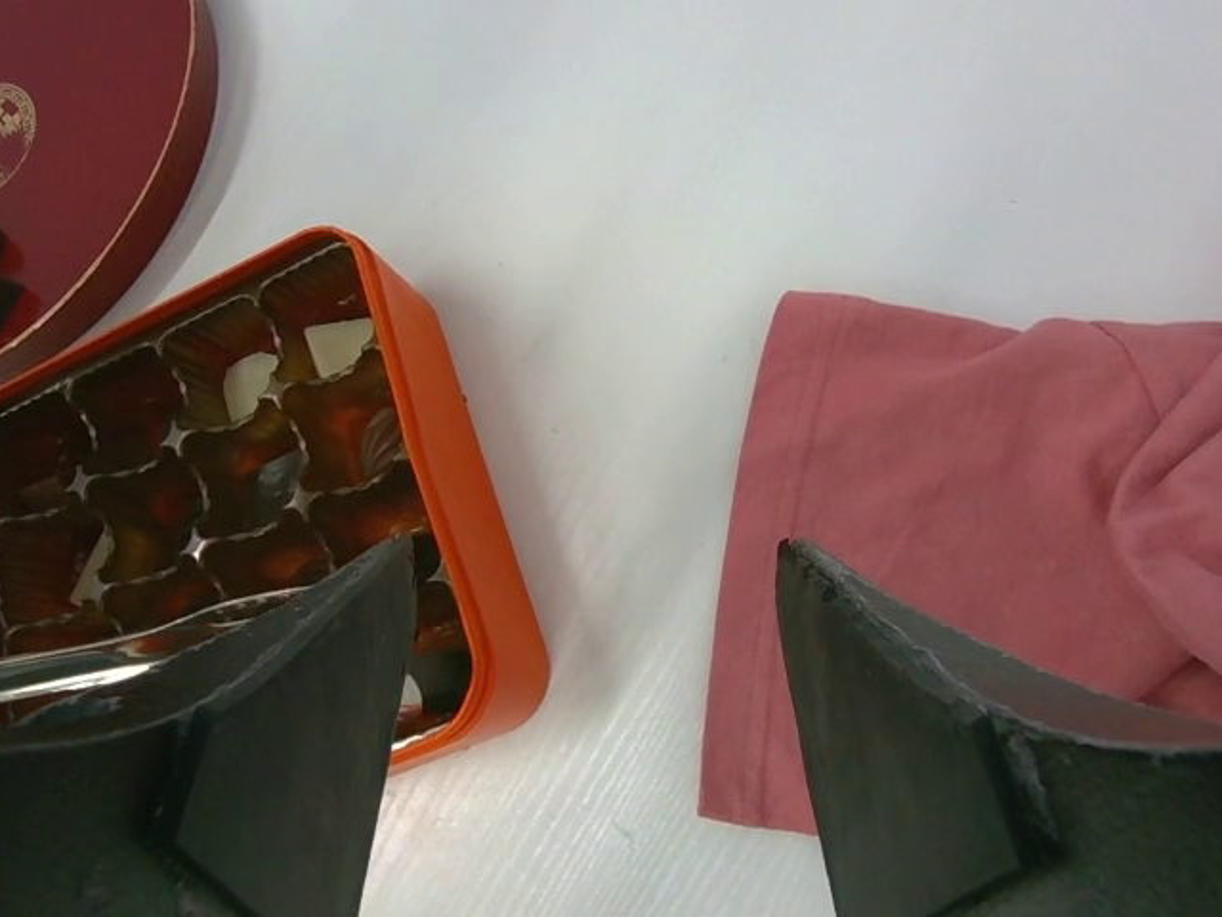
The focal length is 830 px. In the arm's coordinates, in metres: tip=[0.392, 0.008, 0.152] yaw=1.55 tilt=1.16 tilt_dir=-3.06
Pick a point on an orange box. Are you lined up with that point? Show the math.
Orange box: at (90, 453)
Where the gripper would land if lowered vertically: (692, 615)
Offset right in the picture: about -0.229 m
Offset up in the picture: about 0.062 m
Picture right, in the arm's axes = (cos(yaw), sin(yaw)) = (cos(1.55), sin(1.55)) = (0.021, 1.000)
Picture up, in the arm's axes = (-sin(yaw), cos(yaw)) = (-1.000, 0.021)
Move = offset right * picture right + offset up * picture up = -0.229 * (0.021, 1.000) + 0.062 * (-1.000, 0.021) = (-0.067, -0.228) m
Target = tip + move = (0.392, 0.008) + (-0.067, -0.228) = (0.325, -0.220) m
Length of the move = sqrt((-0.067)^2 + (-0.228)^2) = 0.238 m
Lined up (within 0.02 m)? 0.238 >= 0.02, so no
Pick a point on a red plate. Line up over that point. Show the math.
Red plate: at (35, 119)
Where the gripper would land if lowered vertically: (692, 615)
Offset right in the picture: about -0.333 m
Offset up in the picture: about 0.256 m
Picture right, in the arm's axes = (cos(yaw), sin(yaw)) = (cos(1.55), sin(1.55)) = (0.021, 1.000)
Picture up, in the arm's axes = (-sin(yaw), cos(yaw)) = (-1.000, 0.021)
Move = offset right * picture right + offset up * picture up = -0.333 * (0.021, 1.000) + 0.256 * (-1.000, 0.021) = (-0.263, -0.328) m
Target = tip + move = (0.392, 0.008) + (-0.263, -0.328) = (0.129, -0.320) m
Length of the move = sqrt((-0.263)^2 + (-0.328)^2) = 0.420 m
Lined up already (within 0.02 m)? 0.420 >= 0.02, so no
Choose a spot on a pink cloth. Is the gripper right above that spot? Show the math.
Pink cloth: at (1119, 491)
Where the gripper would land if lowered vertically: (692, 615)
Offset right in the picture: about 0.128 m
Offset up in the picture: about 0.030 m
Picture right, in the arm's axes = (cos(yaw), sin(yaw)) = (cos(1.55), sin(1.55)) = (0.021, 1.000)
Picture up, in the arm's axes = (-sin(yaw), cos(yaw)) = (-1.000, 0.021)
Move = offset right * picture right + offset up * picture up = 0.128 * (0.021, 1.000) + 0.030 * (-1.000, 0.021) = (-0.027, 0.129) m
Target = tip + move = (0.392, 0.008) + (-0.027, 0.129) = (0.365, 0.137) m
Length of the move = sqrt((-0.027)^2 + 0.129^2) = 0.132 m
Lined up (within 0.02 m)? 0.132 >= 0.02, so no
